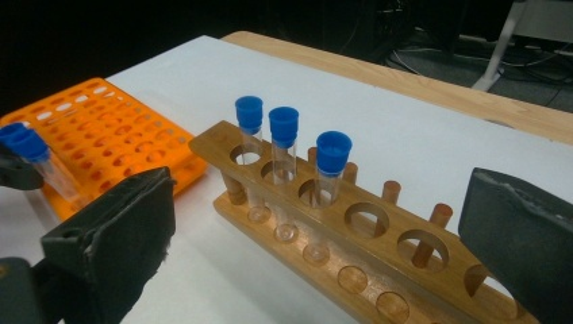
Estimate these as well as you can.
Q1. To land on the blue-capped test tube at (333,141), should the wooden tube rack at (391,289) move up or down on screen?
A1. up

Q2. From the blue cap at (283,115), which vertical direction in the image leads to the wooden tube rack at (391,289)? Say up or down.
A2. down

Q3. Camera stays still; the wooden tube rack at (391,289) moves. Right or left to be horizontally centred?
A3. left

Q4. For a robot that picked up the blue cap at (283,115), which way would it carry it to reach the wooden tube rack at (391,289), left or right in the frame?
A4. right

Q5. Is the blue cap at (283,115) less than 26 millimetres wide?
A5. yes

